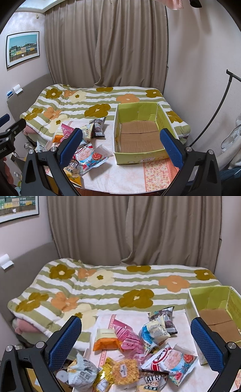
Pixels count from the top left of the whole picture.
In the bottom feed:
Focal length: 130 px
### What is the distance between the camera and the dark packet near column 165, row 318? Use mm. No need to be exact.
476

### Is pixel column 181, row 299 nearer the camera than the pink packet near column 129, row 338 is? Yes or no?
No

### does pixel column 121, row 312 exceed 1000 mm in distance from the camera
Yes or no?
No

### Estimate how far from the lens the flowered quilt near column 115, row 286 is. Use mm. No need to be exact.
1188

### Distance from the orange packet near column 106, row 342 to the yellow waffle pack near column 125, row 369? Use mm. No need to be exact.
133

